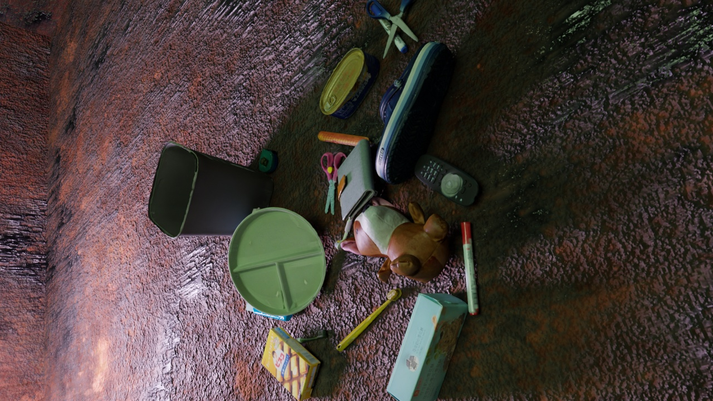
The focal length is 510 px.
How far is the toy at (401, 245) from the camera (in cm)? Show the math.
Edge pixels: (340, 242), (448, 242)
Real span across the line of sight ~ 18.2 cm
Span in the image = 448 - 340 = 108 px
Depth = focal length * real span / span in the image = 510 * 18.2 / 108 = 85.9 cm
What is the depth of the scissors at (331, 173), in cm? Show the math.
Edge pixels: (338, 152), (325, 213)
Real span across the line of sight ~ 12.8 cm
Span in the image = sqrt((338 - 325)**2 + (213 - 152)**2) = 62 px
Depth = focal length * real span / span in the image = 510 * 12.8 / 62 = 105.3 cm
